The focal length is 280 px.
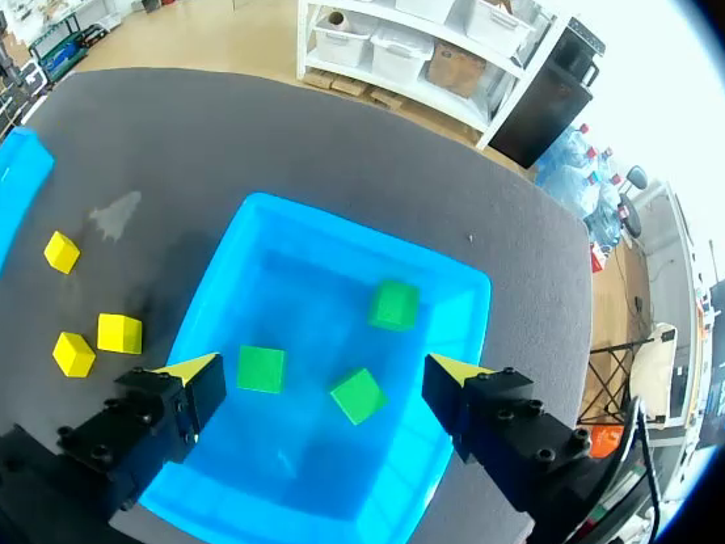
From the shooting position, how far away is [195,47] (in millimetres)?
1293

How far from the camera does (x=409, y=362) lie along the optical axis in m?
0.209

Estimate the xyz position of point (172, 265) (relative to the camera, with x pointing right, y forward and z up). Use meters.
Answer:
(-0.166, 0.203, 0.004)

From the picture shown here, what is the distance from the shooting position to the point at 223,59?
127.6 cm

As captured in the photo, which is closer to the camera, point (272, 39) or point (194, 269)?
point (194, 269)

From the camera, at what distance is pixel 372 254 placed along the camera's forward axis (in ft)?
0.562

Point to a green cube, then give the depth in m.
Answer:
[258,369], 0.159 m

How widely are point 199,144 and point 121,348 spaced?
22.5cm

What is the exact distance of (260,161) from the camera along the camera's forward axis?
0.249m

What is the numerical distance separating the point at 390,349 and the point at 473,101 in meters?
1.554

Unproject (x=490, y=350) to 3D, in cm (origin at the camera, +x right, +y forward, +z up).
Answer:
(12.0, 23.2, -7.3)

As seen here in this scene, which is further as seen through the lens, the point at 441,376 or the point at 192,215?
the point at 192,215

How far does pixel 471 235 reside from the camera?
26.4cm

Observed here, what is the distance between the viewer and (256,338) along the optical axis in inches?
7.66

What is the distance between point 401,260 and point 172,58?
238.9 cm

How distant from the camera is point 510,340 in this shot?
238 mm

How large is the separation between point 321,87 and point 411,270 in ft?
4.980
